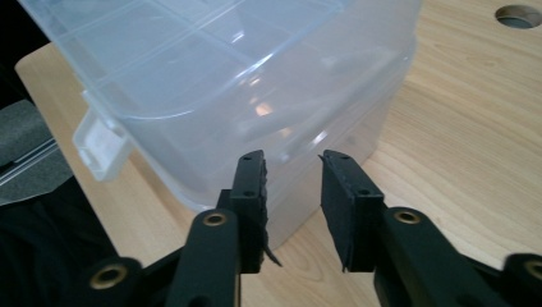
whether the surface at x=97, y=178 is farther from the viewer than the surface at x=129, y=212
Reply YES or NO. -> NO.
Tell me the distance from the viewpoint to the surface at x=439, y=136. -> Close to 270 mm.
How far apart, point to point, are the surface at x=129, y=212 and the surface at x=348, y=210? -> Roughly 263 mm in a straight line.
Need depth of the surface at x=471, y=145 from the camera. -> Roughly 260 mm from the viewpoint.
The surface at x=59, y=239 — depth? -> The camera is 306 mm from the surface at x=59, y=239.
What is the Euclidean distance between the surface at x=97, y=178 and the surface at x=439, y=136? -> approx 310 mm
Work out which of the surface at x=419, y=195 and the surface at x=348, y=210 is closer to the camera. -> Closer: the surface at x=348, y=210
